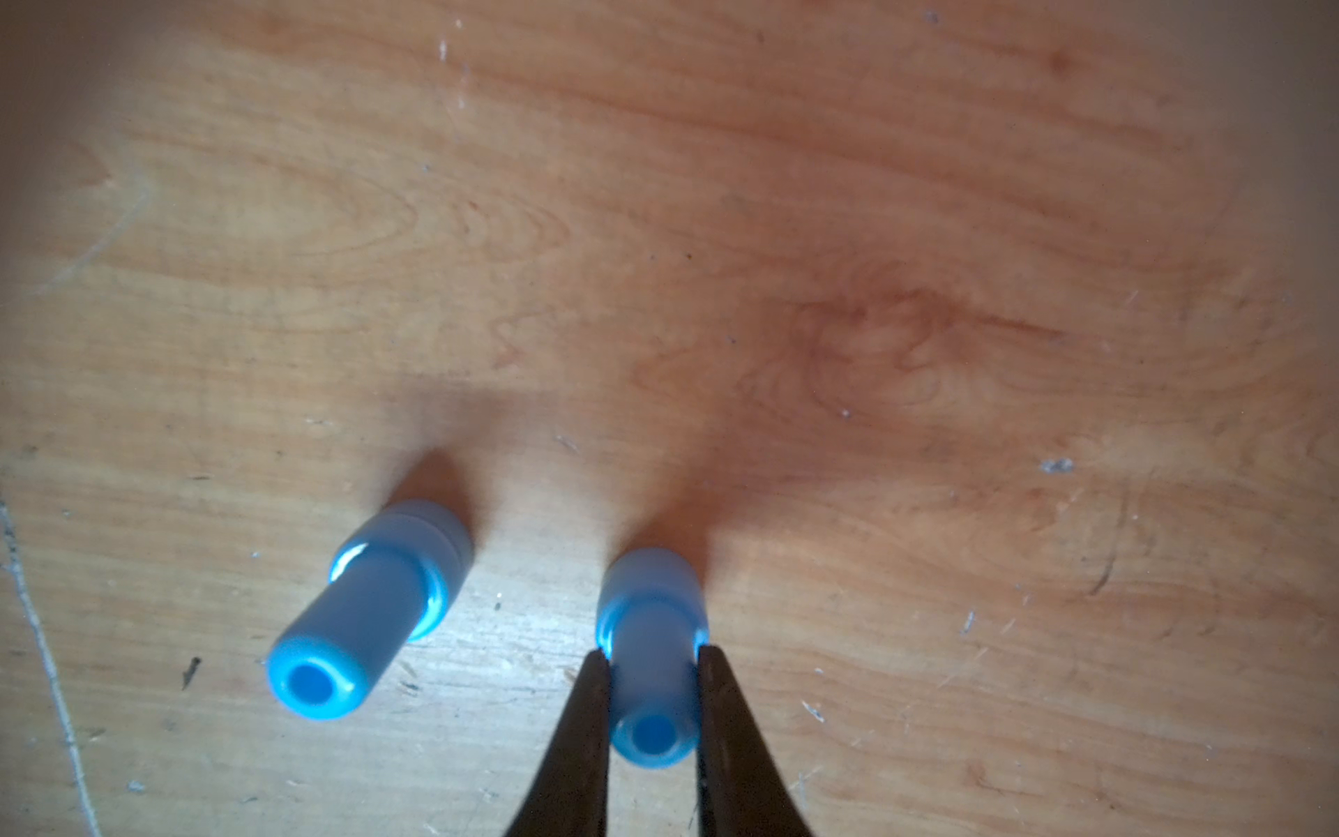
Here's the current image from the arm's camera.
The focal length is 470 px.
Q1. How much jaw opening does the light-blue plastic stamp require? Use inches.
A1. Around 0.7 inches.

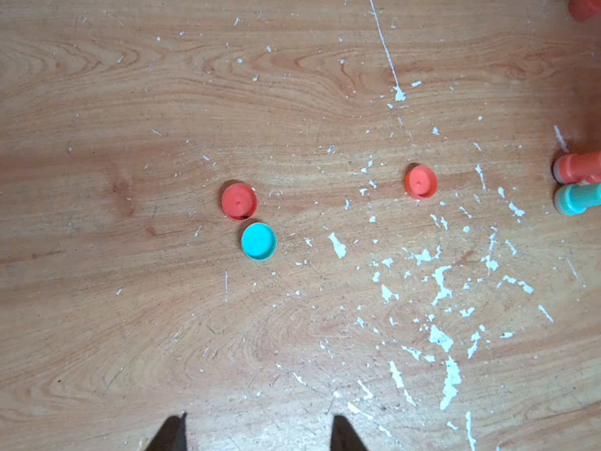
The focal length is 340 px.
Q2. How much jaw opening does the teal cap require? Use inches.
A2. Around 1.1 inches.

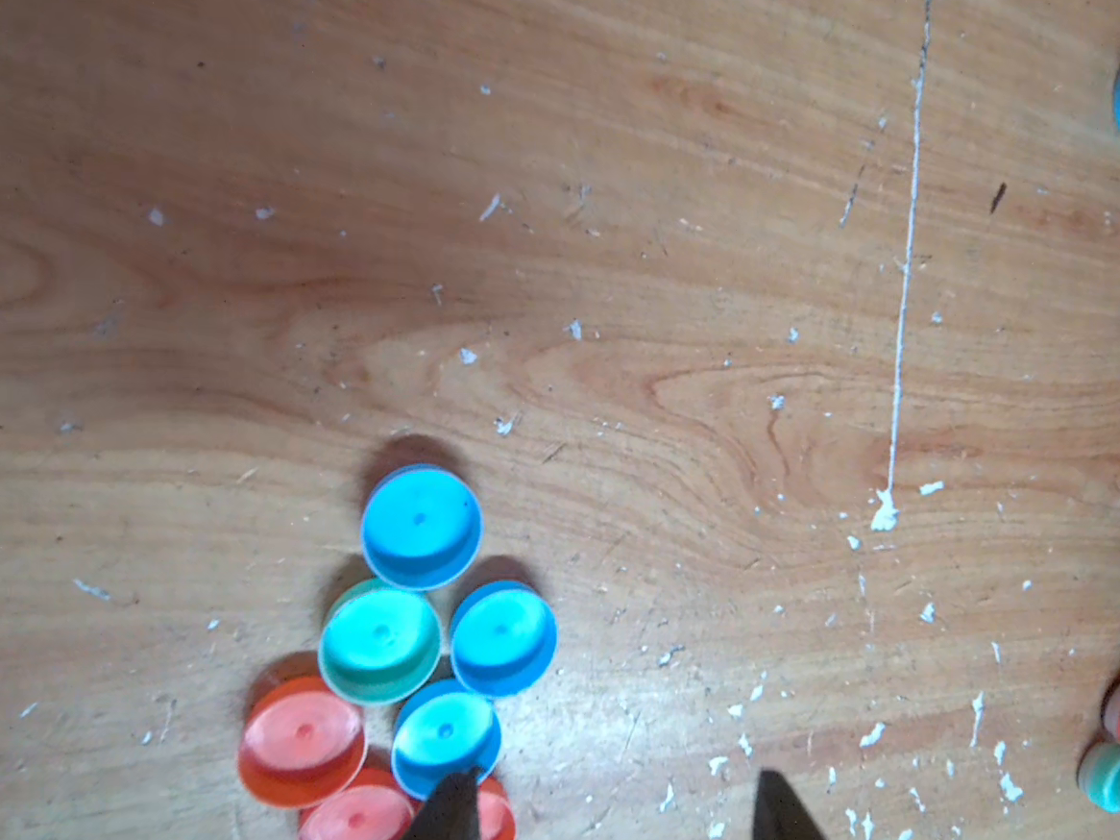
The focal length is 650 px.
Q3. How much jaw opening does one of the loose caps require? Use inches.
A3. Around 1.1 inches.

